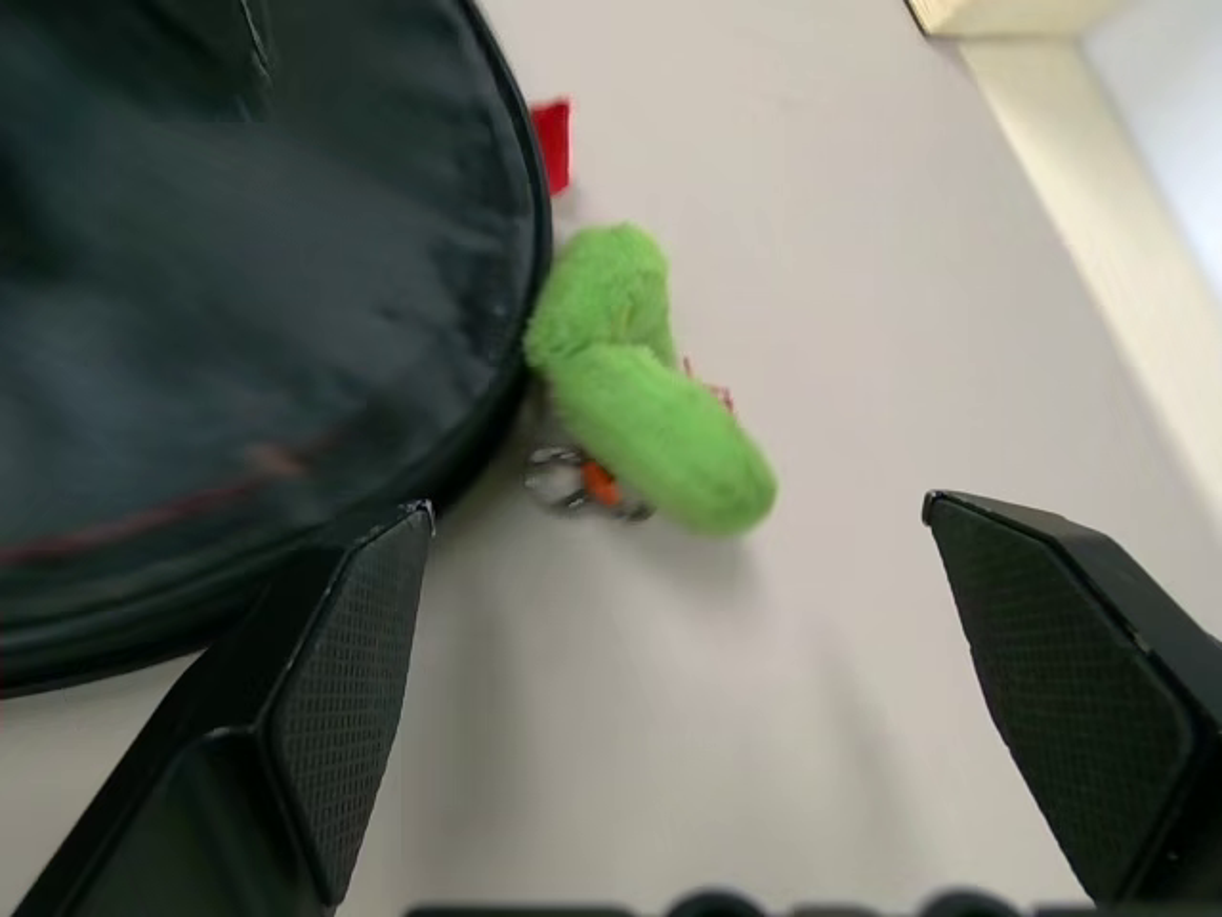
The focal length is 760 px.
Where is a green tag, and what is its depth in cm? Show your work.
Location: (640, 392)
Endpoints: (563, 245), (709, 533)
Span in pixels = sqrt((709 - 563)^2 + (533 - 245)^2) = 323 px
True span: about 6.9 cm
Distance = focal length * true span / span in pixels = 760 * 6.9 / 323 = 16.2 cm
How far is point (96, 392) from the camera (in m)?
0.114
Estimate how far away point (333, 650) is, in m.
0.069
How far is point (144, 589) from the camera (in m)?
0.105
